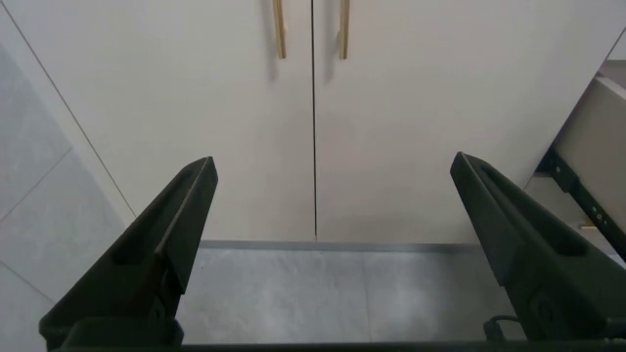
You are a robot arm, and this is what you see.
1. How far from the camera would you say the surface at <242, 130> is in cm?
52 cm
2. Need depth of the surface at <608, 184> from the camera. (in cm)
46 cm
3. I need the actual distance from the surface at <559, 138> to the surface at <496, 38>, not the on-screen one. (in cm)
26 cm
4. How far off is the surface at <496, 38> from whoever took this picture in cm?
41 cm
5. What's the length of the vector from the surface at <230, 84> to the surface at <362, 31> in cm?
20 cm
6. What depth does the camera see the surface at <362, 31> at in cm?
41 cm
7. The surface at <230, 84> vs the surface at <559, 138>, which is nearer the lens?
the surface at <230, 84>
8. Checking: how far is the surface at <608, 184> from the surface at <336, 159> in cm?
41 cm
